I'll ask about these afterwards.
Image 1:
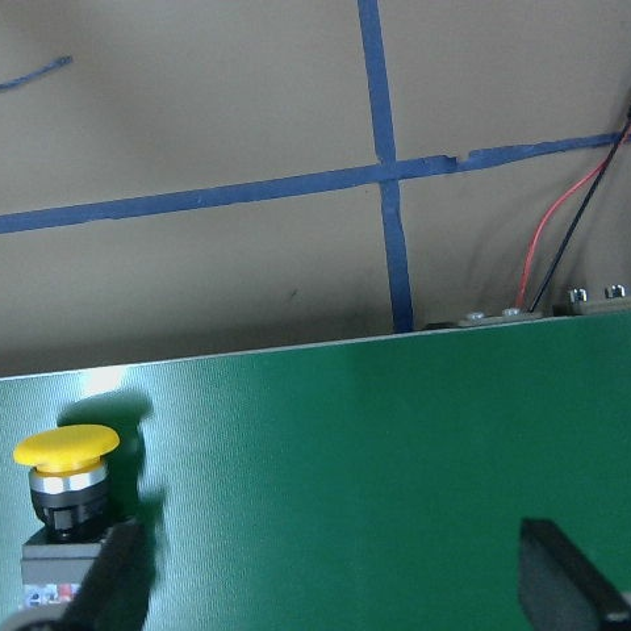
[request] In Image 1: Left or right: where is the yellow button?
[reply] Left
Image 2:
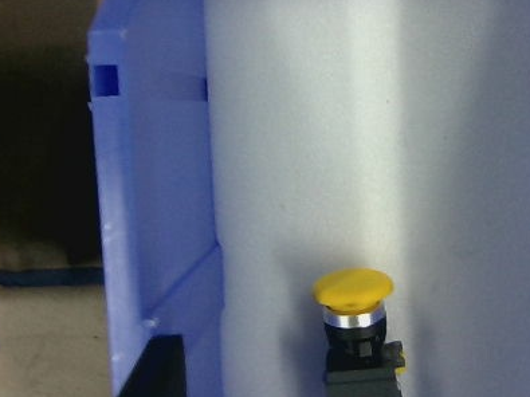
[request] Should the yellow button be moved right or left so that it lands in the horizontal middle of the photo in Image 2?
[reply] Left
